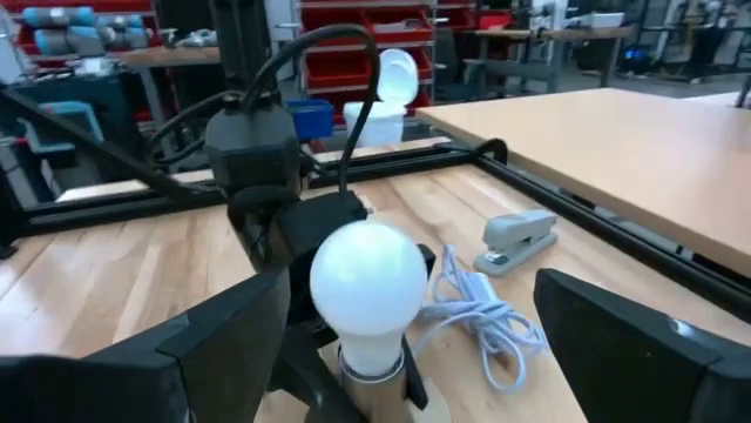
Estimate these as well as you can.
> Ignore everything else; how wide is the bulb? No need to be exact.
0.05 m
